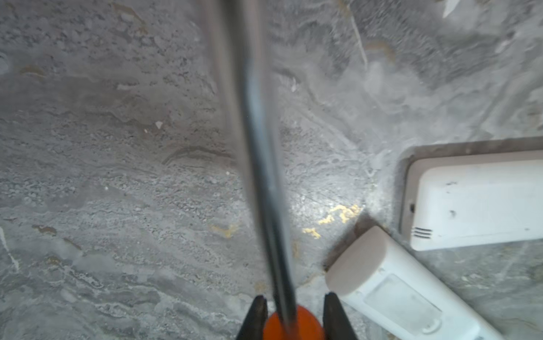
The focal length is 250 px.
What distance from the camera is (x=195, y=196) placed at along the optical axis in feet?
0.48

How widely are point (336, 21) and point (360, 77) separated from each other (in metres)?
0.03

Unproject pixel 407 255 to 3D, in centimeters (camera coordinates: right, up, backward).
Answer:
(8.4, -5.0, -14.6)

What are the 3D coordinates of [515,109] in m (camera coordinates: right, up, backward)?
(0.145, 0.033, -0.134)

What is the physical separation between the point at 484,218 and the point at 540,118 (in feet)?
0.22

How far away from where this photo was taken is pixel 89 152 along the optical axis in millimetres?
137

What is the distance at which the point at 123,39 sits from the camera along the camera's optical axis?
120mm

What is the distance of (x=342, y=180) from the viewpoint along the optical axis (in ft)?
0.48

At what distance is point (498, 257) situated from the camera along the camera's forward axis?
16.9cm

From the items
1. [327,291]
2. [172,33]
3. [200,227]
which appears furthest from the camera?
[327,291]

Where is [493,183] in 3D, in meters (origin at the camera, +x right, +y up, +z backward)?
(0.126, -0.007, -0.129)

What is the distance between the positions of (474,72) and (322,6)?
9.2 centimetres

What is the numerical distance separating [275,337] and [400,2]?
0.473 ft

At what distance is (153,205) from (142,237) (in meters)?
0.02

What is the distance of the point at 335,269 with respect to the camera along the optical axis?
6.18 inches

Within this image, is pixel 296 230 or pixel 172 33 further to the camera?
pixel 296 230

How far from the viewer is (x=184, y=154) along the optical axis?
5.46 inches

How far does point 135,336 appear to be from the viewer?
0.594 ft

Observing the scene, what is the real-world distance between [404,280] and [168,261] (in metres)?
0.15

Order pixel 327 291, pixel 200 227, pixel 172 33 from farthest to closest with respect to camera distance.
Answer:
pixel 327 291 → pixel 200 227 → pixel 172 33

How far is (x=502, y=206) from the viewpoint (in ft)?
0.44

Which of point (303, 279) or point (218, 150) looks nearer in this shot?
point (218, 150)
